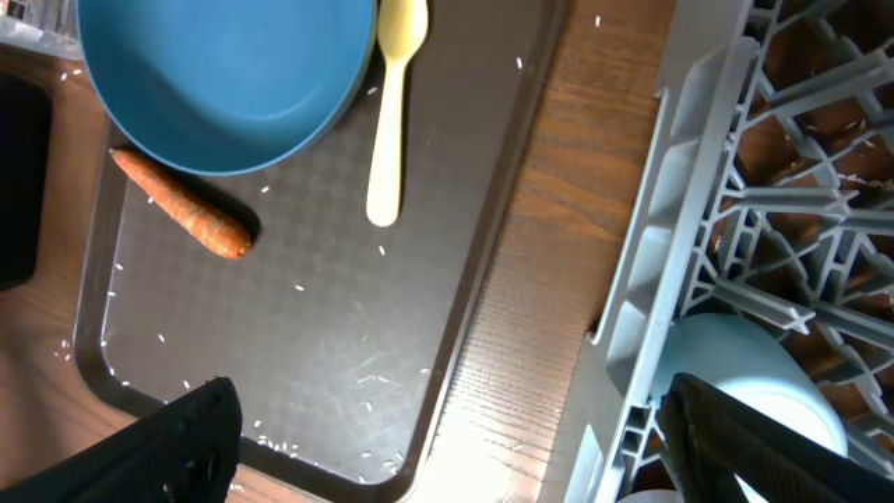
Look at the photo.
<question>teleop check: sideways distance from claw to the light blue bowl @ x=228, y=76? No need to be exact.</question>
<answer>left: 155mm</answer>
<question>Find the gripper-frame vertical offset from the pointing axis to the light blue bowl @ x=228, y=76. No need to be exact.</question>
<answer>up: 50mm</answer>
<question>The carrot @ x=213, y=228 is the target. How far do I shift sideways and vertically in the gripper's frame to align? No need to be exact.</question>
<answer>left: 159mm / down: 45mm</answer>
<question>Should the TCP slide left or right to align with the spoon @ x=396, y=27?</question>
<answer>left</answer>
